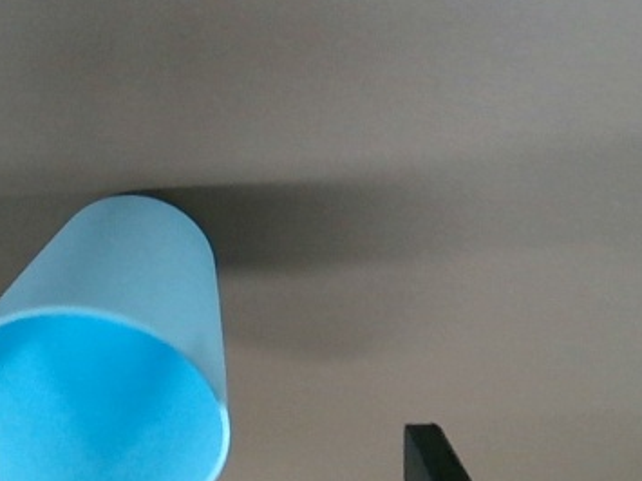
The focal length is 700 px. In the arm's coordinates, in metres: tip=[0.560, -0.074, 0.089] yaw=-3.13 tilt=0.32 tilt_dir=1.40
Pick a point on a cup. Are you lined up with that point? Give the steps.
Cup: pixel (91, 375)
Where the gripper would land: (209, 376)
Error right in the image ≈ -0.047 m
Error up in the image ≈ -0.040 m
Image right, in the arm's axes = (cos(yaw), sin(yaw)) = (cos(-3.13), sin(-3.13)) = (-1.000, -0.012)
Image up, in the arm's axes = (-sin(yaw), cos(yaw)) = (0.012, -1.000)
Move = error right × image right + error up × image up = -0.047 × (-1.000, -0.012) + (-0.040) × (0.012, -1.000) = (0.047, 0.041) m
Target = tip + move = (0.560, -0.074) + (0.047, 0.041) = (0.607, -0.033) m
Distance to move = √(0.047² + 0.041²) = 0.062 m
Lined up (within 0.02 m)? 0.062 ≥ 0.02, so no
